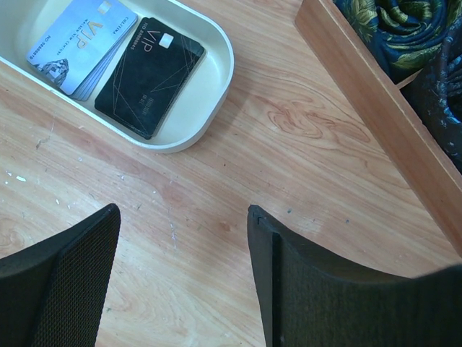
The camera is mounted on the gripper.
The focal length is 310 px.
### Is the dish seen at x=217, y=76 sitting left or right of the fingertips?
To line up with the dish seen at x=217, y=76, the gripper must shift right.

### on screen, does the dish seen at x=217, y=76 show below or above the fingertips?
In the image, the dish seen at x=217, y=76 is above the fingertips.

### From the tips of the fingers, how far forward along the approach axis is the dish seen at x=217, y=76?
The approach-axis offset between the TCP and the dish seen at x=217, y=76 is 139 millimetres.

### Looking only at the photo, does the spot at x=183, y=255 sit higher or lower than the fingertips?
The spot at x=183, y=255 is lower in the photo.

